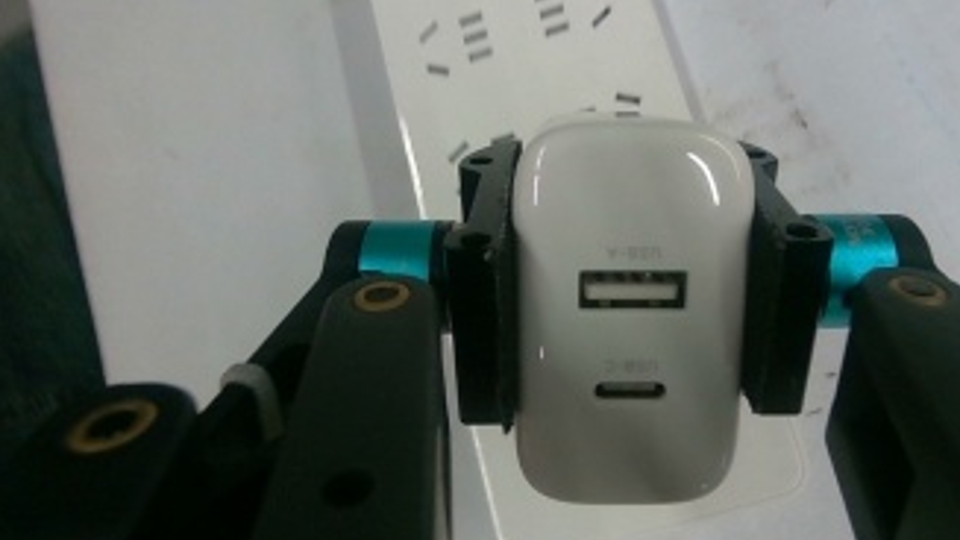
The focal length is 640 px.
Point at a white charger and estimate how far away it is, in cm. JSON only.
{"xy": [632, 186], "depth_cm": 8.9}
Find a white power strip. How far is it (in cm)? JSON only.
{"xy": [524, 36], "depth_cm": 20.0}
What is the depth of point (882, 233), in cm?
9.2
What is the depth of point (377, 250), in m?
0.091
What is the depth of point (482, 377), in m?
0.089
